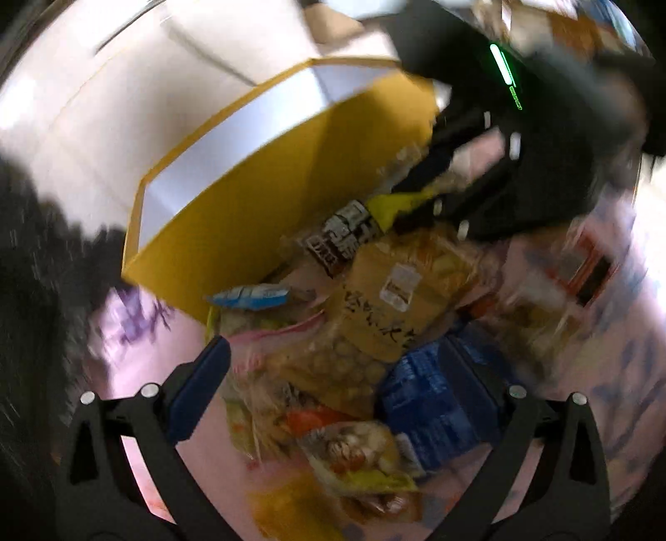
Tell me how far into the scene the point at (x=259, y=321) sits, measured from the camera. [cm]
17.8
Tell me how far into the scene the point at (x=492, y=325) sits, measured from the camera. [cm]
14.1
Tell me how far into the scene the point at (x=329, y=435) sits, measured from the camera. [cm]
11.6
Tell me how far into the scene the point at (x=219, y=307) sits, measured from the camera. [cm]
19.1
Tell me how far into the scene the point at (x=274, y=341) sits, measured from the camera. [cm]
15.4
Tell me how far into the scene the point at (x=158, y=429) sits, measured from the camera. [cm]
4.5
